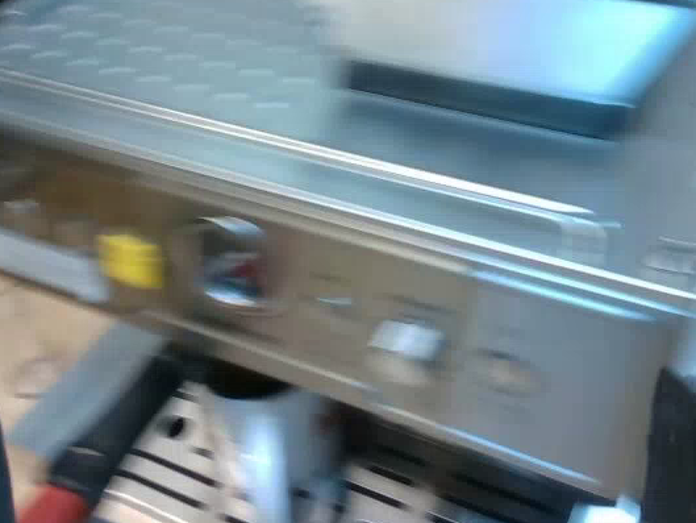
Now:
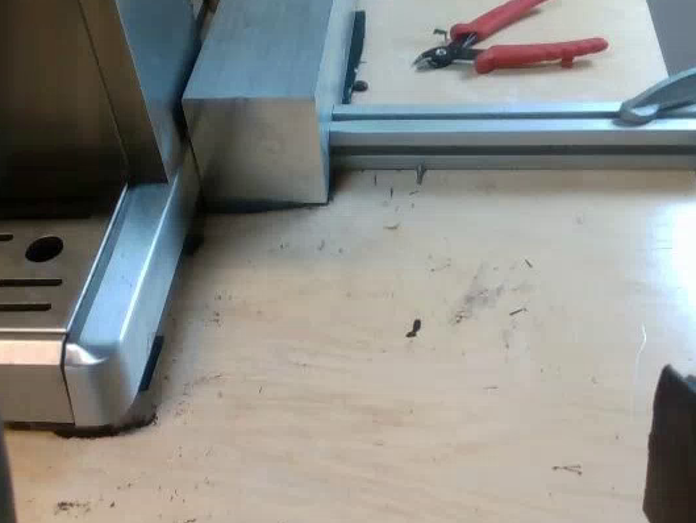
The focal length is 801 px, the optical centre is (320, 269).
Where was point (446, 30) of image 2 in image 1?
out of view
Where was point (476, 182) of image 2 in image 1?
out of view
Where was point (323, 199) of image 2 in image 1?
out of view
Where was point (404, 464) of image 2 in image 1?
out of view
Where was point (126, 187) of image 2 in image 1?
[576, 504]
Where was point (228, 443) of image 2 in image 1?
out of view
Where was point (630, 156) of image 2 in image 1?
out of view
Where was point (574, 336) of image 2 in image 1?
out of view
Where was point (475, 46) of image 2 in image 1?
out of view
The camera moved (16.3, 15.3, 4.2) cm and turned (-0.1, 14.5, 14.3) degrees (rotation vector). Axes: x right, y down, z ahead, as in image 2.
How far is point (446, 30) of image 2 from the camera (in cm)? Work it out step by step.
Match in image 1: out of view, so can't triangulate
Depth ≈ 63.2 cm
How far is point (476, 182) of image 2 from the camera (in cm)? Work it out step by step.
Match in image 1: out of view, so can't triangulate
Depth ≈ 50.7 cm
